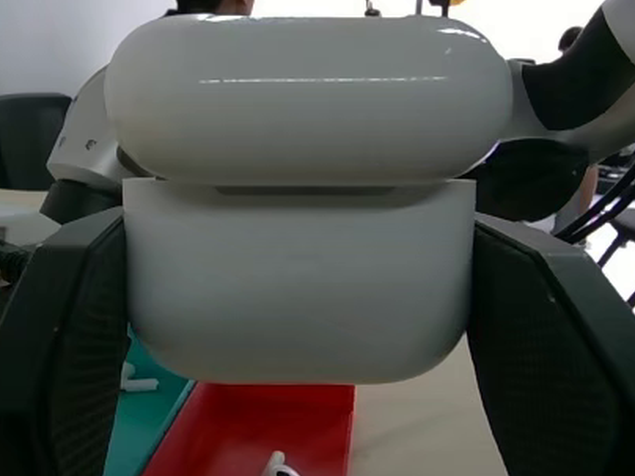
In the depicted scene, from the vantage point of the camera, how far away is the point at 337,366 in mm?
91

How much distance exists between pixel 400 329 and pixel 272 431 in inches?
10.97

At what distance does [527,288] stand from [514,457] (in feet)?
0.070

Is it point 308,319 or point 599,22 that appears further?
point 599,22

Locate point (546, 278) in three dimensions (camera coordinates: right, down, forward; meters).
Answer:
(0.026, 0.005, 0.076)

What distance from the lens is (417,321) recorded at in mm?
88

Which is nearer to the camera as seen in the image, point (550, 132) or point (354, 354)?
point (354, 354)

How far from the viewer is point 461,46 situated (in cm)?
7.9

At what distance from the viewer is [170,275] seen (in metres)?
0.086

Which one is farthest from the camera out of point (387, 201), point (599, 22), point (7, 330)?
point (599, 22)

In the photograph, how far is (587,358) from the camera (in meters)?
0.066

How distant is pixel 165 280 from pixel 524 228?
52 millimetres

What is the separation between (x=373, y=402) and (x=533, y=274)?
34.8 cm

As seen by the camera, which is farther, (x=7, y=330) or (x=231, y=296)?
(x=231, y=296)

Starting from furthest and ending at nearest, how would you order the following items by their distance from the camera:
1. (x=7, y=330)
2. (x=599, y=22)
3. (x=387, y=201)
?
(x=599, y=22) → (x=387, y=201) → (x=7, y=330)

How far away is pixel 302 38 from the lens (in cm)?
7.7

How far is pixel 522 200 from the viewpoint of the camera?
1.166 feet

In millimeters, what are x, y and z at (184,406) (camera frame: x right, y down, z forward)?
(-66, 82, 304)

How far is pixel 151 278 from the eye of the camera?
87mm

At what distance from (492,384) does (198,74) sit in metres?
0.056

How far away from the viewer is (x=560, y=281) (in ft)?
0.244

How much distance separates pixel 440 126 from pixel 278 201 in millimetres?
24

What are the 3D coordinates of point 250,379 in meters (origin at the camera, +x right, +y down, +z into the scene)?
(-0.010, 0.021, 0.094)
